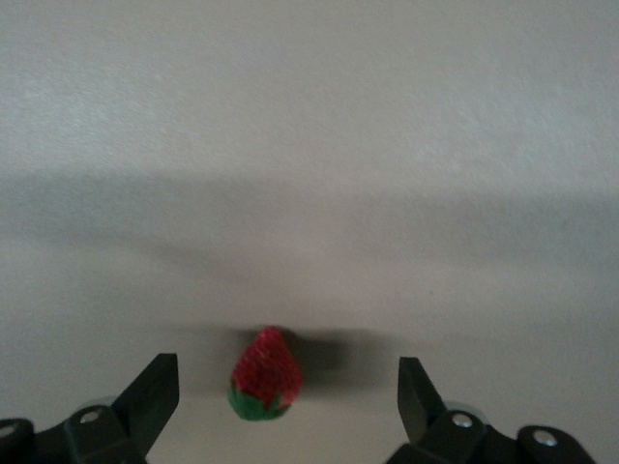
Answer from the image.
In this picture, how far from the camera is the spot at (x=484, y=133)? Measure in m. 0.160 m.
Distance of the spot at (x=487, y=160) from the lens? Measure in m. 0.162 m.
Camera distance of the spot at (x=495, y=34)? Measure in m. 0.153 m.
